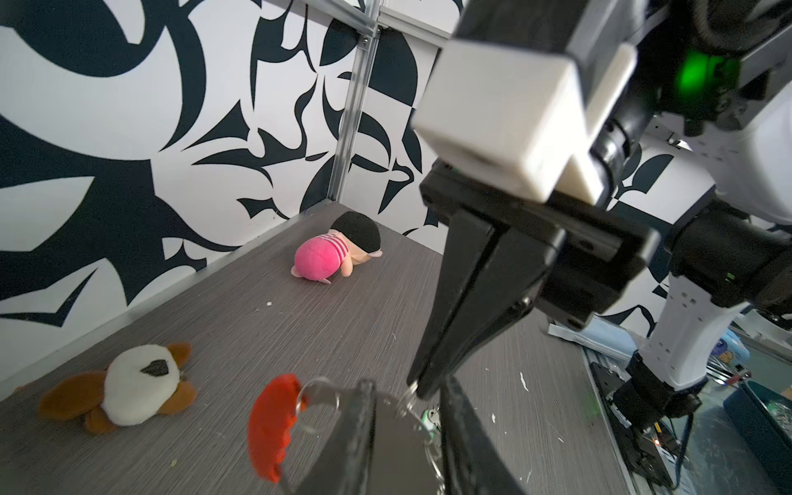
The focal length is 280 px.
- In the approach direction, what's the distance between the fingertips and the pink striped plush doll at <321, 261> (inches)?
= 14.2
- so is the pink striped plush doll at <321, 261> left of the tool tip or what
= yep
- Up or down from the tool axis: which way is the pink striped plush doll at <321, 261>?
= down
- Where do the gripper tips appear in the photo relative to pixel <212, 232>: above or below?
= below
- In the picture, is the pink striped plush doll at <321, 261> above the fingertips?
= yep
